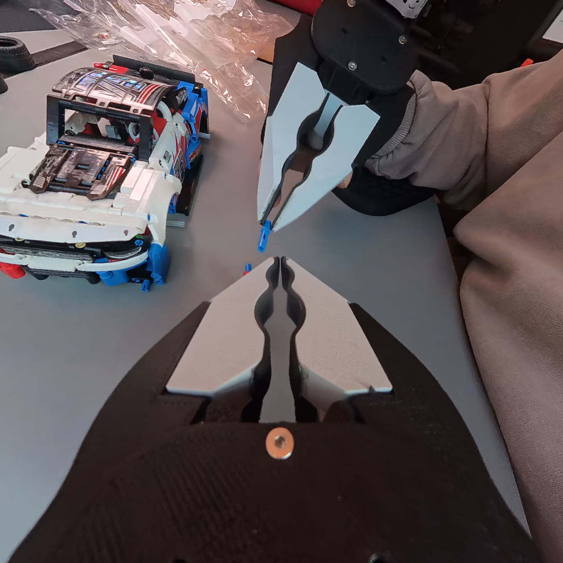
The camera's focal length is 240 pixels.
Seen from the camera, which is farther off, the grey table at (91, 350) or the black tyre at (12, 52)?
black tyre
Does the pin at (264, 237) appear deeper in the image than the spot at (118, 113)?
No.
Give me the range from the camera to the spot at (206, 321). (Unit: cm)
8.6
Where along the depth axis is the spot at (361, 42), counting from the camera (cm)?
15.2
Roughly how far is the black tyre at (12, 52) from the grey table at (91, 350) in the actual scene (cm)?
41.0
